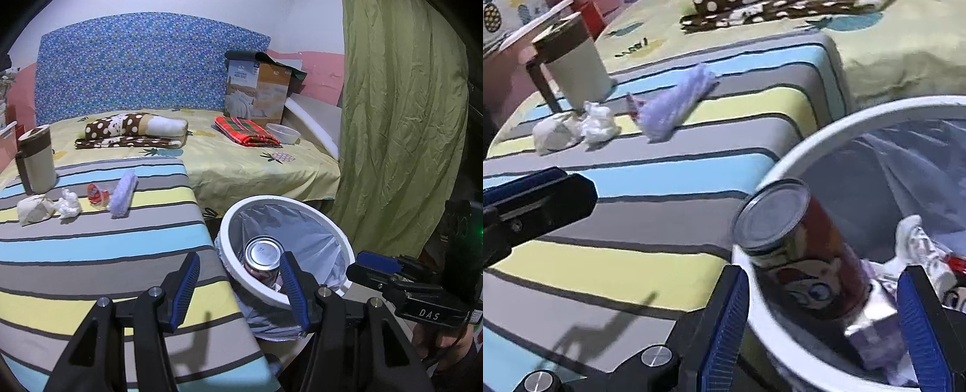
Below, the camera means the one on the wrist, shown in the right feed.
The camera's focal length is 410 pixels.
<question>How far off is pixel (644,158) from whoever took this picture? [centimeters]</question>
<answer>Close to 40.7 centimeters.</answer>
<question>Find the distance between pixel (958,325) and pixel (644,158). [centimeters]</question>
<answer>roughly 35.9 centimeters</answer>
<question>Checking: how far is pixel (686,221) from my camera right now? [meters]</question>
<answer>I'd say 0.305 meters.</answer>
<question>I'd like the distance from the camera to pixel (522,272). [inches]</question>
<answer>The depth is 13.7 inches.</answer>
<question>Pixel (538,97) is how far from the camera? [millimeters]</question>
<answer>The depth is 1034 millimeters.</answer>
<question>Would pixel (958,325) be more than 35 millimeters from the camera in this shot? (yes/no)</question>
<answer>yes</answer>
